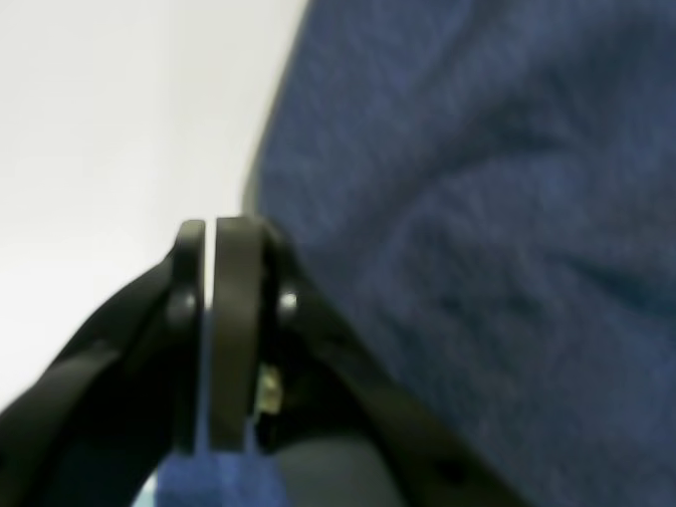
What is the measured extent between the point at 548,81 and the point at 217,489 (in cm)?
17.4

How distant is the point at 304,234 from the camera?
173 mm

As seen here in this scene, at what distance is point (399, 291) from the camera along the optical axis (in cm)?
18.2

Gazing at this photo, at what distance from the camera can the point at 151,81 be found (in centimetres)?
18.8

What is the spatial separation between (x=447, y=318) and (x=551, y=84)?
9.0 centimetres

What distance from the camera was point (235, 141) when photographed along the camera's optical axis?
18.9 centimetres

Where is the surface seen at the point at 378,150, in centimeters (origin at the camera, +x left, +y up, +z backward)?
(-1.2, 3.3, -18.6)

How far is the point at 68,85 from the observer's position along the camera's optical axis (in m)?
0.181

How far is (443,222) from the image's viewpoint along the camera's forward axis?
0.618 feet

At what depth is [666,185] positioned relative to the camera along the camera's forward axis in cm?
22.0

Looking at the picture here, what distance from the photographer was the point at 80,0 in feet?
0.620

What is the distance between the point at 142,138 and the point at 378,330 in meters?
0.103

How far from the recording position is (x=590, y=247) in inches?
7.77

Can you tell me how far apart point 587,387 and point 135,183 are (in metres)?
0.164

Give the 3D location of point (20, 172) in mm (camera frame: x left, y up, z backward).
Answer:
(108, 28, -172)

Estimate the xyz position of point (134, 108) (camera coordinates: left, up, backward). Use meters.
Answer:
(0.071, 0.051, -0.184)

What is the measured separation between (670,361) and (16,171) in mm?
234

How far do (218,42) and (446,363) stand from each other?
136 mm
